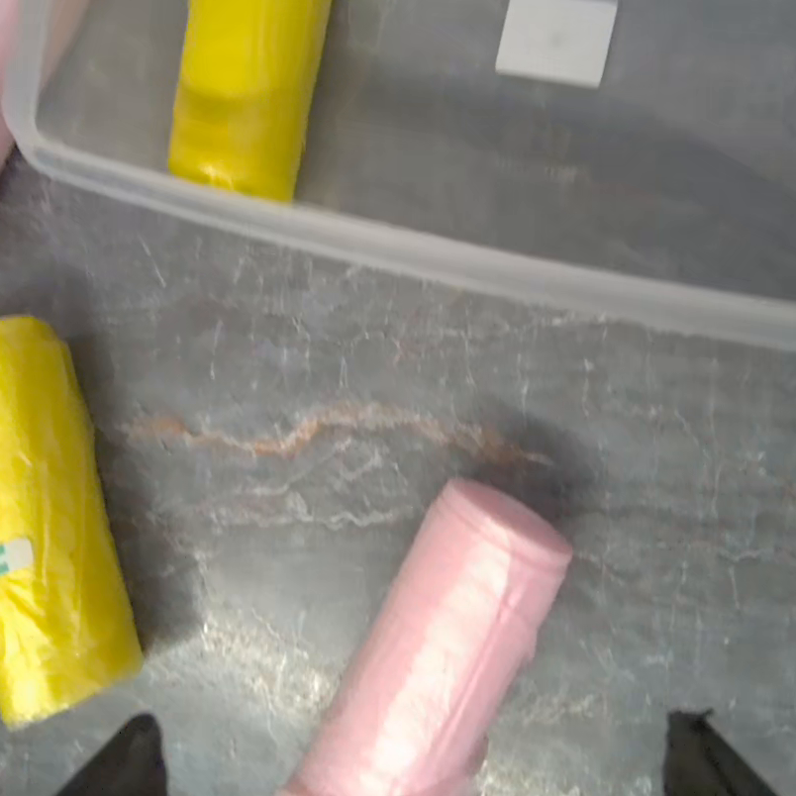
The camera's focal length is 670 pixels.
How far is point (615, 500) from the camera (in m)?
0.244
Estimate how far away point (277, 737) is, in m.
0.266
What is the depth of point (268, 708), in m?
0.267
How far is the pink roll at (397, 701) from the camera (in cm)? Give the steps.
True span ≈ 4.9 cm
Opposite edges: (346, 674), (484, 748)
Span in the image = √((484 − 346)² + (748 − 674)²) = 157 px
Distance from the camera = focal length × true span / span in the image = 670 × 4.9 / 157 = 20.9 cm
